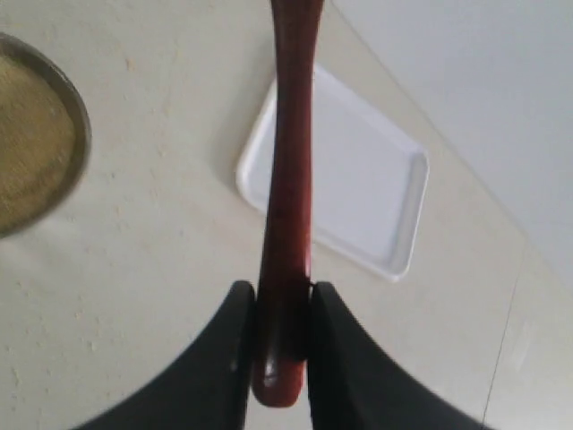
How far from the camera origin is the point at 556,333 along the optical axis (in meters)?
0.747

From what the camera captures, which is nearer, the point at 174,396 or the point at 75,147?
the point at 174,396

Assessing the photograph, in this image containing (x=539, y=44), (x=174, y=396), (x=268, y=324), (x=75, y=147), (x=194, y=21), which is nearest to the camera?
(x=174, y=396)

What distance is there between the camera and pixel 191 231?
397 mm

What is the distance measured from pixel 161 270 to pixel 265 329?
0.953 feet

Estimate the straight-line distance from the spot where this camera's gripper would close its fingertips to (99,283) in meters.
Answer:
0.271

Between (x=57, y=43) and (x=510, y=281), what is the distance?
677 mm

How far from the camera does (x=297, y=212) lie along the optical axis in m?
0.108

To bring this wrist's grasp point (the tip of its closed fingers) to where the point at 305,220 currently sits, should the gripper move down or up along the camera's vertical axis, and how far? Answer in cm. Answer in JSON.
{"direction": "up", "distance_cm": 2.6}

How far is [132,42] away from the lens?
0.391 metres

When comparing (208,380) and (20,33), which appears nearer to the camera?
(208,380)

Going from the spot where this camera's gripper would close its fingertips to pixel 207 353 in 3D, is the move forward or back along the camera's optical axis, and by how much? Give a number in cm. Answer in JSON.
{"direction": "back", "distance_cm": 3.9}

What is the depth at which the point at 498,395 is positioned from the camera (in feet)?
2.059

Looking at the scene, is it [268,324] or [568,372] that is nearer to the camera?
[268,324]

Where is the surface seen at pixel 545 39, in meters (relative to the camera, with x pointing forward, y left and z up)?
(0.464, -0.272, 0.163)

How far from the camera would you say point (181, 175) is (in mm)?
400

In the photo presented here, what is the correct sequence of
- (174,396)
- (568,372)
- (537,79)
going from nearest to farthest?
(174,396) < (537,79) < (568,372)

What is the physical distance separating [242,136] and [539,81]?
34.4cm

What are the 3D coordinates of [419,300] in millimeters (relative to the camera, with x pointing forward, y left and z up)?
(561, -170, -131)

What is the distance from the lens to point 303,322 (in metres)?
0.108

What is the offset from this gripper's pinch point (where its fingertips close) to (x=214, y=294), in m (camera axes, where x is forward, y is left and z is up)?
(0.281, 0.063, -0.057)

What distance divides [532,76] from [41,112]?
495 millimetres

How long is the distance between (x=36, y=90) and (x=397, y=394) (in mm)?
312

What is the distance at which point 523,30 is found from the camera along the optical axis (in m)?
0.467

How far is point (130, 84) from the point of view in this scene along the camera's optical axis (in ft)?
1.261

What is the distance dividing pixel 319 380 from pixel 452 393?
1.844 ft

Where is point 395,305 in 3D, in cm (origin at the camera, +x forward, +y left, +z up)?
(53.5, -13.3, -13.2)
